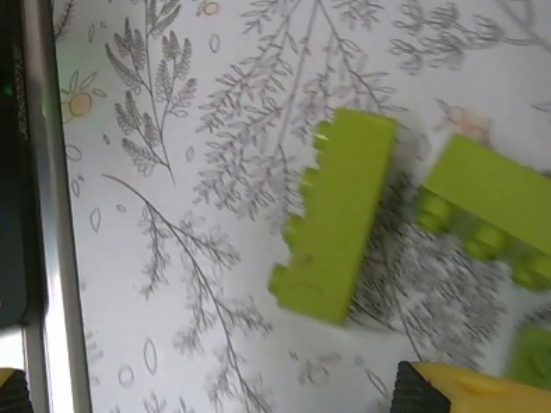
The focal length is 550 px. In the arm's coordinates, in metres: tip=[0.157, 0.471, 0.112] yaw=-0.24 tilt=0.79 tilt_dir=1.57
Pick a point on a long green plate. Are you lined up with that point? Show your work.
Long green plate: pixel (537, 227)
Where the gripper would land if it went straight down: (275, 378)
Offset right in the picture ≈ 0.076 m
Offset up in the picture ≈ 0.037 m
Picture right, in the arm's axes = (cos(yaw), sin(yaw)) = (cos(-0.24), sin(-0.24)) = (0.971, -0.238)
Picture up, in the arm's axes = (-sin(yaw), cos(yaw)) = (0.238, 0.971)
Move = offset right × picture right + offset up × picture up = 0.076 × (0.971, -0.238) + 0.037 × (0.238, 0.971) = (0.083, 0.018) m
New position = tip + move = (0.157, 0.471) + (0.083, 0.018) = (0.240, 0.489) m
Distance to move = √(0.083² + 0.018²) = 0.085 m
Lined up (within 0.02 m)? 0.085 ≥ 0.02, so no
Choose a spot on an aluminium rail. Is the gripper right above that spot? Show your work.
Aluminium rail: pixel (41, 128)
Where the gripper would land if it went straight down: (275, 378)
Offset right in the picture ≈ -0.094 m
Offset up in the picture ≈ 0.101 m
Picture right, in the arm's axes = (cos(yaw), sin(yaw)) = (cos(-0.24), sin(-0.24)) = (0.971, -0.238)
Picture up, in the arm's axes = (-sin(yaw), cos(yaw)) = (0.238, 0.971)
Move = offset right × picture right + offset up × picture up = -0.094 × (0.971, -0.238) + 0.101 × (0.238, 0.971) = (-0.067, 0.120) m
New position = tip + move = (0.157, 0.471) + (-0.067, 0.120) = (0.090, 0.591) m
Distance to move = √((-0.067)² + 0.120²) = 0.137 m
Lined up (within 0.02 m)? 0.137 ≥ 0.02, so no
